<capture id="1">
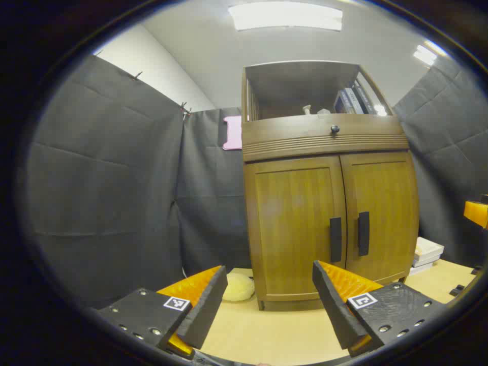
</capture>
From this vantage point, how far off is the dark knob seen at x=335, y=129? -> That's 336 millimeters.
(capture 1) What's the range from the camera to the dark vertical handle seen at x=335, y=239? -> The depth is 304 millimeters.
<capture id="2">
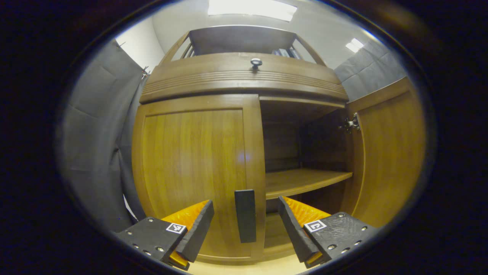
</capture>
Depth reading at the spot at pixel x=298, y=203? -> About 106 millimeters.
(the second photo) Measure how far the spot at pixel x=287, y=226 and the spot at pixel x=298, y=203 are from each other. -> Best guess: 35 millimeters.
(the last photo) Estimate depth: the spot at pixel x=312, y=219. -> Around 72 millimeters.
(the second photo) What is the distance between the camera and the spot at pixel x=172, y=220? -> That's 70 millimeters.
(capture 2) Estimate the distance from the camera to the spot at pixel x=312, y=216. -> About 77 millimeters.
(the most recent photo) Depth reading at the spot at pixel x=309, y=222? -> It's about 68 millimeters away.
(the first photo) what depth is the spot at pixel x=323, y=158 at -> 349 millimeters or so.
